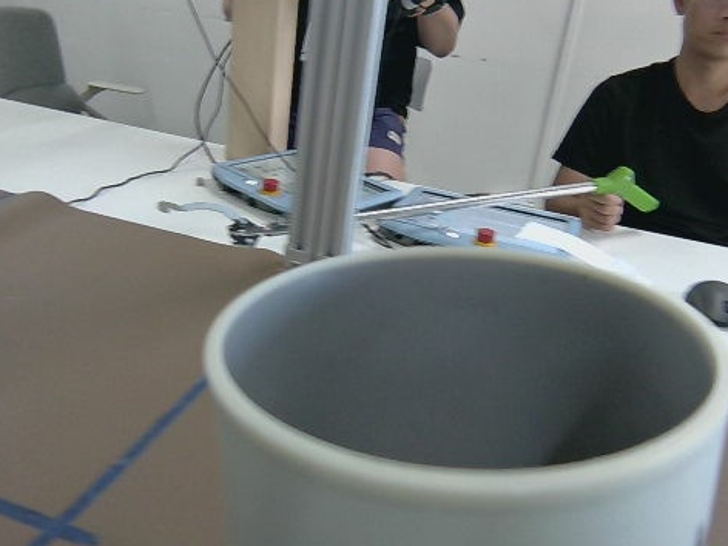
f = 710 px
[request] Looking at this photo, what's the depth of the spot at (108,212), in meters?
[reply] Roughly 1.103 meters from the viewpoint.
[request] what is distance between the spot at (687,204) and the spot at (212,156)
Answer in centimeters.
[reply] About 96.6 centimeters apart.
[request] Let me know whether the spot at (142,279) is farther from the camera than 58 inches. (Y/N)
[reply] N.
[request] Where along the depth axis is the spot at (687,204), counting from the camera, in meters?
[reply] The camera is 1.441 meters from the spot at (687,204).
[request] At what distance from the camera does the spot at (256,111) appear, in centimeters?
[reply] 137.3 centimeters from the camera.
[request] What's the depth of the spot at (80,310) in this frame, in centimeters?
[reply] The spot at (80,310) sits about 61.6 centimeters away.
